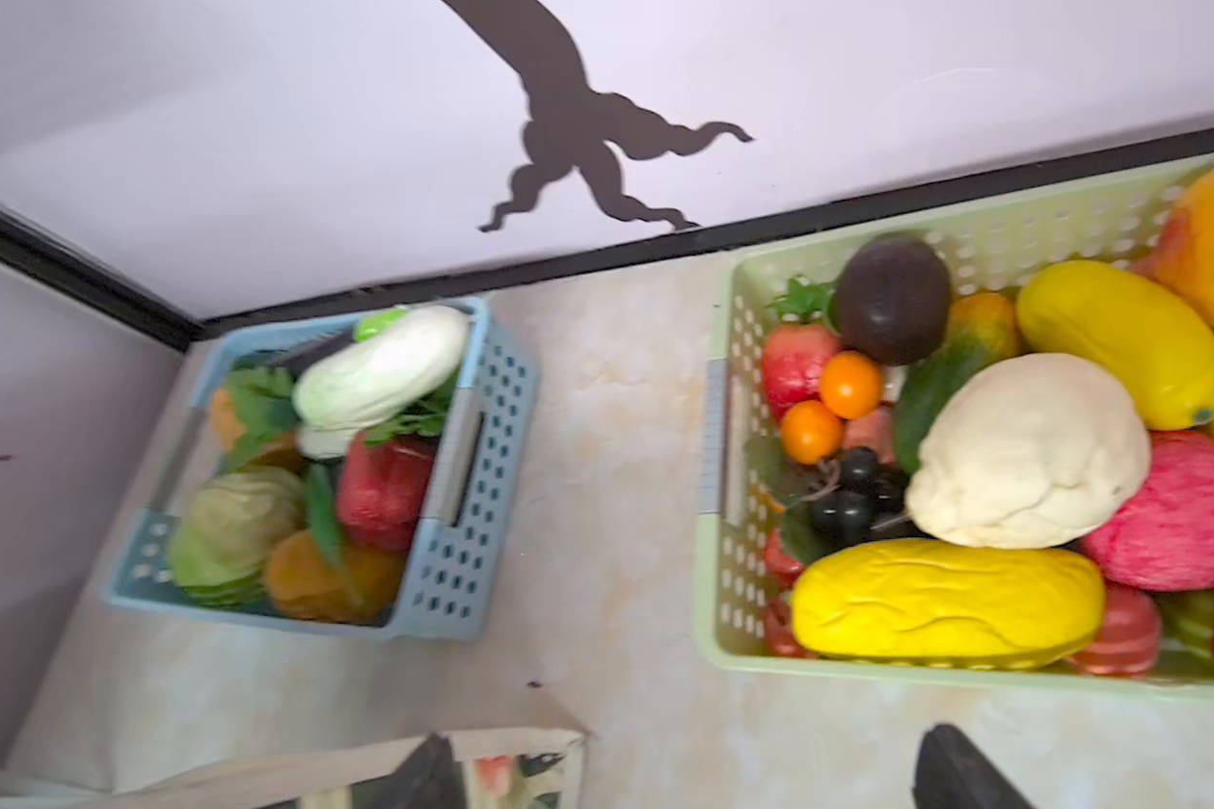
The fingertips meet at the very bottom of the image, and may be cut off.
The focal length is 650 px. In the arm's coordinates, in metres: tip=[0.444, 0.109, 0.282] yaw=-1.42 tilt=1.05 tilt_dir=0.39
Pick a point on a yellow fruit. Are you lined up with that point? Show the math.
Yellow fruit: pixel (952, 599)
Spot straight below the gripper: (896, 789)
Error right in the picture ≈ 0.041 m
Error up in the picture ≈ 0.061 m
Picture right, in the arm's axes = (cos(yaw), sin(yaw)) = (cos(-1.42), sin(-1.42)) = (0.150, -0.989)
Picture up, in the arm's axes = (-sin(yaw), cos(yaw)) = (0.989, 0.150)
Move = error right * picture right + error up * picture up = 0.041 * (0.150, -0.989) + 0.061 * (0.989, 0.150) = (0.066, -0.031) m
Goal = tip + move = (0.444, 0.109) + (0.066, -0.031) = (0.510, 0.078) m
Length of the move = sqrt(0.066^2 + (-0.031)^2) = 0.073 m
Lined up (within 0.02 m)? 0.073 >= 0.02, so no
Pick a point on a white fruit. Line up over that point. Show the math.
White fruit: pixel (1024, 449)
Spot straight below the gripper: (896, 789)
Error right in the picture ≈ 0.076 m
Error up in the picture ≈ 0.099 m
Picture right, in the arm's axes = (cos(yaw), sin(yaw)) = (cos(-1.42), sin(-1.42)) = (0.150, -0.989)
Picture up, in the arm's axes = (-sin(yaw), cos(yaw)) = (0.989, 0.150)
Move = error right * picture right + error up * picture up = 0.076 * (0.150, -0.989) + 0.099 * (0.989, 0.150) = (0.109, -0.060) m
Goal = tip + move = (0.444, 0.109) + (0.109, -0.060) = (0.553, 0.049) m
Length of the move = sqrt(0.109^2 + (-0.060)^2) = 0.124 m
Already lined up (within 0.02 m)? 0.124 >= 0.02, so no
